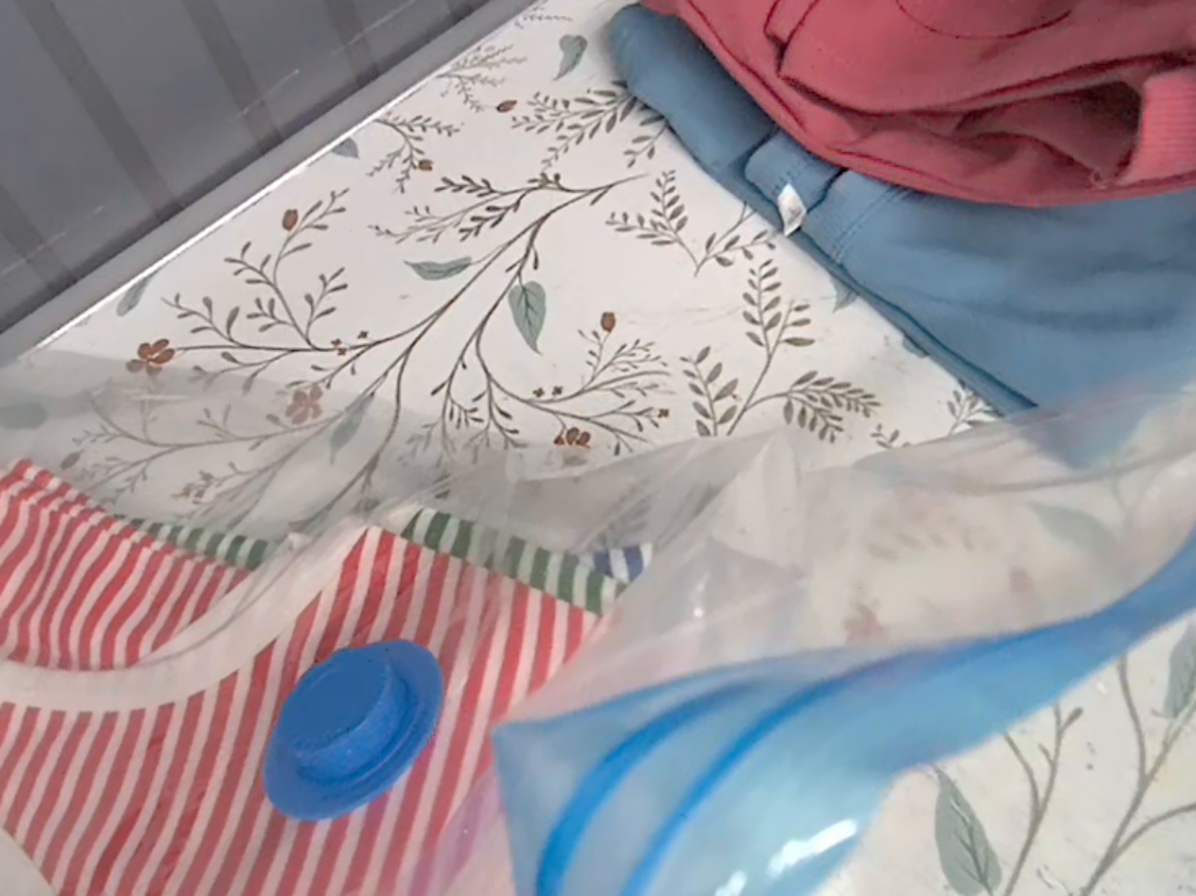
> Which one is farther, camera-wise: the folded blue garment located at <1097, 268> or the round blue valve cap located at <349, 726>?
The folded blue garment
